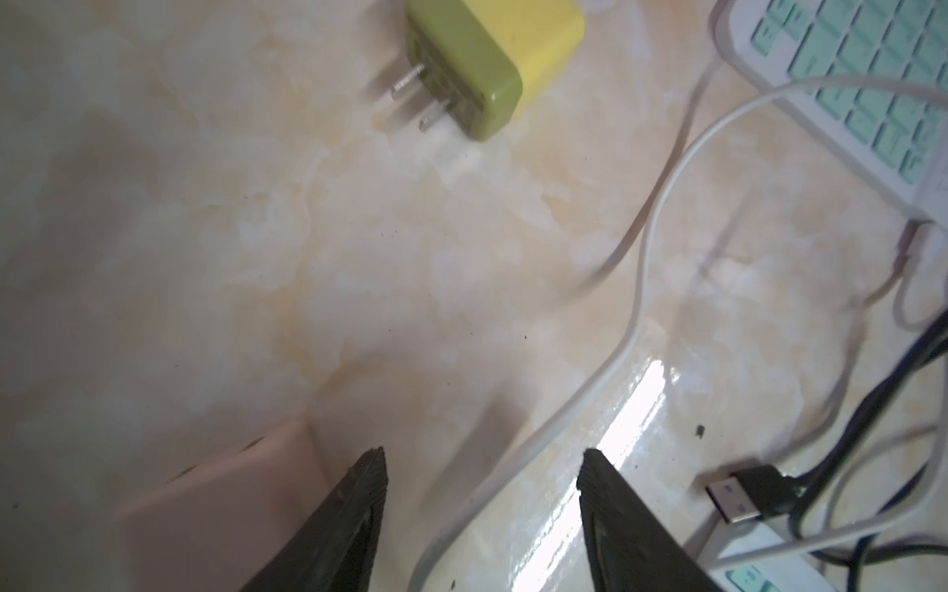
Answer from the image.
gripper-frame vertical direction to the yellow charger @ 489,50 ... up
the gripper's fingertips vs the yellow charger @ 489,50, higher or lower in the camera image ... lower
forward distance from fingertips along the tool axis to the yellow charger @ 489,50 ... 5.7 centimetres
